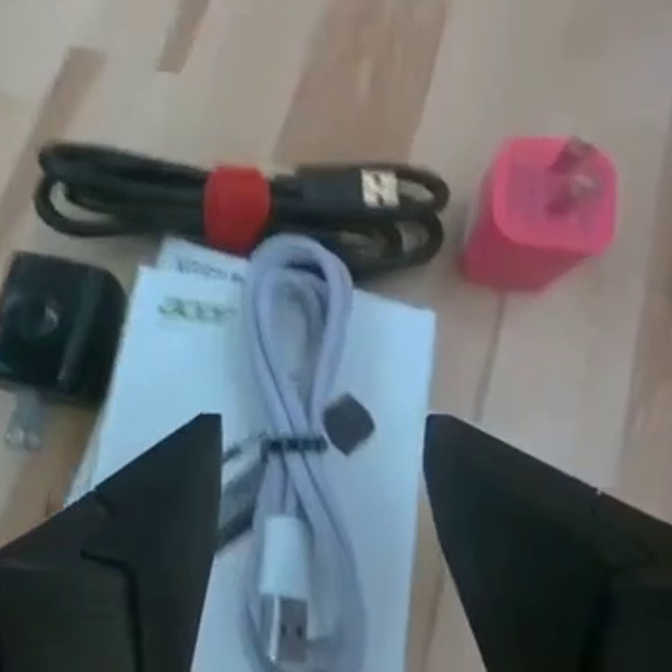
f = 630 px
**Which way, rightward or leftward in the camera's view, must the white booklet seen at 183,376 be slid to knock into the small black charger block seen at 47,351?**
Leftward

**If the box drawn around the small black charger block seen at 47,351 is expanded until it covers the white booklet seen at 183,376 too, which vertical edge of the box stays where it was, the right or left one?**
Left

